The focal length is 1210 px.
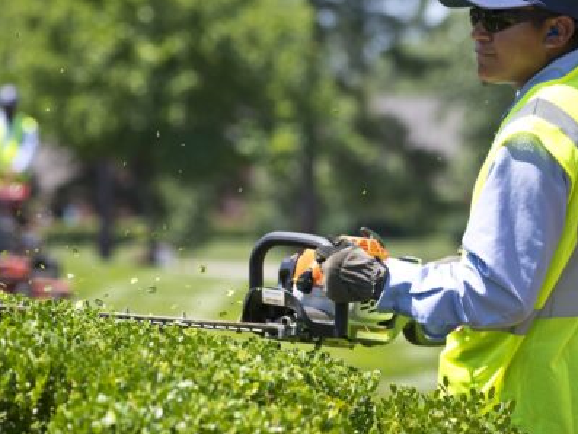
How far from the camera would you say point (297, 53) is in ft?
93.4

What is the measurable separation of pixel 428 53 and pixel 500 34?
37.2 meters

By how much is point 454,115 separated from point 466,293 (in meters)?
53.9

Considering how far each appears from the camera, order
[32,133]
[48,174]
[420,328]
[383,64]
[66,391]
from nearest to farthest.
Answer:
1. [66,391]
2. [420,328]
3. [32,133]
4. [383,64]
5. [48,174]

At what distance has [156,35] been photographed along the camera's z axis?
2617cm

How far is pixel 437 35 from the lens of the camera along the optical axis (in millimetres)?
38141

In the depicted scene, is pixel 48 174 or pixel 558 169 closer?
pixel 558 169

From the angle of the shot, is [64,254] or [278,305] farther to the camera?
[64,254]

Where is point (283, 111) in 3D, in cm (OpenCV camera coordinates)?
(-13, -239, 2734)

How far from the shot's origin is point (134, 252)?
127 feet

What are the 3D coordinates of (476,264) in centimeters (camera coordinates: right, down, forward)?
(47, 12, 303)

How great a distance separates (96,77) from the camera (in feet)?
83.8

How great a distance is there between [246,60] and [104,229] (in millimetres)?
10792

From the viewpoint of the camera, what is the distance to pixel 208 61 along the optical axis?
2629 cm

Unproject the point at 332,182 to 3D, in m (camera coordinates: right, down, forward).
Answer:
(1.35, -1.06, 37.35)

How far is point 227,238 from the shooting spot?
59658 mm

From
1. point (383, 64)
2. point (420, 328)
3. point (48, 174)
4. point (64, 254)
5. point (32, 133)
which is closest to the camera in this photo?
point (420, 328)

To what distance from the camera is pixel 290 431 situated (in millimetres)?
2566

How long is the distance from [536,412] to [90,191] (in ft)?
143

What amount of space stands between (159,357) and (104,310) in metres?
0.69

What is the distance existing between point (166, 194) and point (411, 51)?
9.66 meters

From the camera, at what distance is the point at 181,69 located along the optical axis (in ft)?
85.6

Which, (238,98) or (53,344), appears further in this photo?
(238,98)
